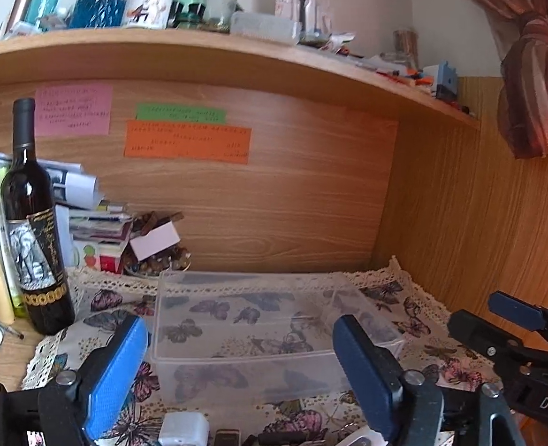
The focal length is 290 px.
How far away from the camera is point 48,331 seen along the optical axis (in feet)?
0.86

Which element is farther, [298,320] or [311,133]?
[311,133]

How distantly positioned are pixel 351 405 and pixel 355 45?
60.7 centimetres

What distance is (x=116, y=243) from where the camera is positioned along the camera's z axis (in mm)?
352

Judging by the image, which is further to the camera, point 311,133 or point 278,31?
point 311,133

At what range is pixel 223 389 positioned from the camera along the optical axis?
22.6cm

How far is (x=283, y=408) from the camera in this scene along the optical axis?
0.25 m

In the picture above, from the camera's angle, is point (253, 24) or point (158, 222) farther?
point (158, 222)

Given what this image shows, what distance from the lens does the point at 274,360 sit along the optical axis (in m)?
0.23

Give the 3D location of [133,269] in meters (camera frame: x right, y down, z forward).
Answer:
(-0.205, 0.067, 0.383)

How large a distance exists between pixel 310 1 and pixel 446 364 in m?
0.59

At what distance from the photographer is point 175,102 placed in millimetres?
411

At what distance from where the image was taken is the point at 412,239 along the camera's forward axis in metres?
0.52

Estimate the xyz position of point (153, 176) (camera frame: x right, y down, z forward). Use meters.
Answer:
(-0.195, -0.079, 0.438)

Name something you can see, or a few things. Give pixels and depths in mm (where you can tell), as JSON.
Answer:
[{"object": "cluttered shelf", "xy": [194, 48], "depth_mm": 224}, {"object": "white charger plug", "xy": [187, 433], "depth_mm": 174}, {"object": "wine bottle", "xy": [34, 231], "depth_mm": 230}, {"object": "clear plastic box", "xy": [269, 330]}, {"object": "black stick", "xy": [283, 438], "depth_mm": 208}]

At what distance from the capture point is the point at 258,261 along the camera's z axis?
548 mm

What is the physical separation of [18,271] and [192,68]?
0.32m

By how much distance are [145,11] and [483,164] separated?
19.50 inches
